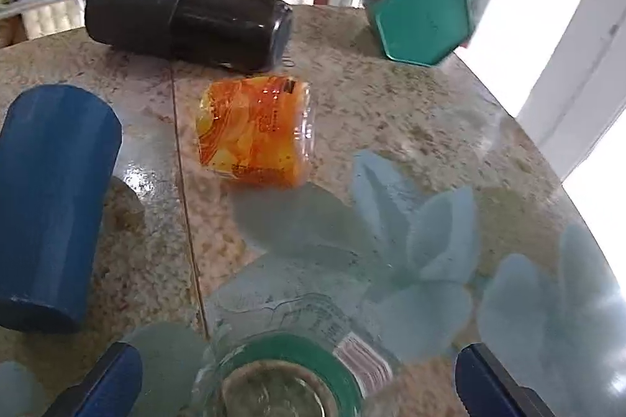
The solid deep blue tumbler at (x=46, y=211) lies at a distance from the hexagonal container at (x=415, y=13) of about 34.8 cm.
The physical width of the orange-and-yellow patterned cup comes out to 6.3 cm.
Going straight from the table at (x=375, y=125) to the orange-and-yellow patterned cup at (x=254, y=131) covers 13.7 cm.
